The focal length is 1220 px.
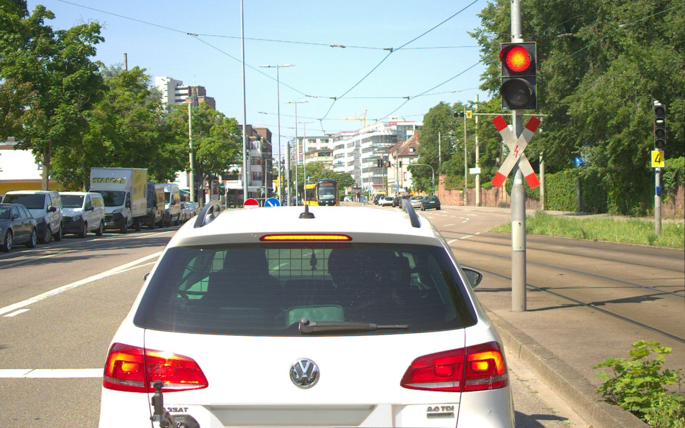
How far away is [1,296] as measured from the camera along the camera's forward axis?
61.5 feet

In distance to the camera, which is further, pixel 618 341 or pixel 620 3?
pixel 620 3

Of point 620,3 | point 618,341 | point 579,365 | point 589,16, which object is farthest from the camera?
point 589,16

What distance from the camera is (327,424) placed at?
444 centimetres

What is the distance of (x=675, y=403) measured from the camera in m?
7.88

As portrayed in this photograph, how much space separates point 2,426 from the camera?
800 cm

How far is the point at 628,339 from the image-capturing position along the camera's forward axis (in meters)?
11.3

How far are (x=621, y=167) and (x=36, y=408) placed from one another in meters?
48.5

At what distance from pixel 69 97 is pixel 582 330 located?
4536cm

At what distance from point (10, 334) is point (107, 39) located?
44.2 m

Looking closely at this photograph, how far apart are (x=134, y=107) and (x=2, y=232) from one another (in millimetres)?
27807

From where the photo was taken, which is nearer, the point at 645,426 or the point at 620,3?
the point at 645,426

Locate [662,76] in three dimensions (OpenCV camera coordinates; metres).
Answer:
(13.64, -5.59, 51.73)

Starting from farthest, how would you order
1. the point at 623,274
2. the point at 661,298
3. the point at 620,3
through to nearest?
the point at 620,3 > the point at 623,274 > the point at 661,298

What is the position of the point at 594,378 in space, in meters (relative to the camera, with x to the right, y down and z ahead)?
(1.89, 1.25, 9.10)

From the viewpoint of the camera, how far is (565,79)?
58122 mm

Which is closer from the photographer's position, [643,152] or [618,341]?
[618,341]

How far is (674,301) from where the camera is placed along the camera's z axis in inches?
592

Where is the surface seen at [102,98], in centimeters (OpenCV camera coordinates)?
(-1101, -511, 5655)

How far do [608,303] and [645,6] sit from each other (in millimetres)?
39975

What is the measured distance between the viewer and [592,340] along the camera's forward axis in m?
11.1

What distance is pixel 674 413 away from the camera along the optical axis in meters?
7.05

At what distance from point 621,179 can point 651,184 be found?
161 cm
